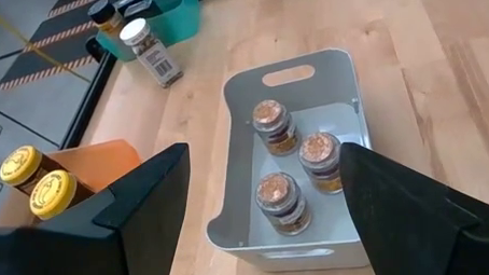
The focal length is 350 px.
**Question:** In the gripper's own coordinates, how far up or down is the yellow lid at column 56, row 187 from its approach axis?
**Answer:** The up/down move of the end effector in its own frame that lines it up with the yellow lid at column 56, row 187 is 5.6 in down.

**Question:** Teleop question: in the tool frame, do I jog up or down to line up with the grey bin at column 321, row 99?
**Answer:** To aim directly at the grey bin at column 321, row 99, the end effector must shift, in its own frame, down.

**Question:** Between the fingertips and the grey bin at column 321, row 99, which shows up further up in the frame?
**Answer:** The grey bin at column 321, row 99 is further up in the frame.

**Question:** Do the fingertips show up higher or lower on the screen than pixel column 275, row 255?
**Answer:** The fingertips are higher in the image.

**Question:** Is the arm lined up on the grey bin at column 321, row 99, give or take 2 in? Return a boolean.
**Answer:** False

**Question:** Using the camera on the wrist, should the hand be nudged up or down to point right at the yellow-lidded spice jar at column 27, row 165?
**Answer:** In my own camera frame, to point at the yellow-lidded spice jar at column 27, row 165 I have to go down.

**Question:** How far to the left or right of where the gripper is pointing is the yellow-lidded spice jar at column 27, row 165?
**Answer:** Relative to the jaws, the side-to-side position of the yellow-lidded spice jar at column 27, row 165 is 9.6 in to the left.

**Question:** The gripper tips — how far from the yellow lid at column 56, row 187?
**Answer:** The distance separating the yellow lid at column 56, row 187 from the fingertips is 12.1 in.

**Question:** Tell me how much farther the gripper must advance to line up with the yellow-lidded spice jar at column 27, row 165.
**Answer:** Depth-wise, along the approach, the yellow-lidded spice jar at column 27, row 165 lies in front of the fingers by 9.9 in.

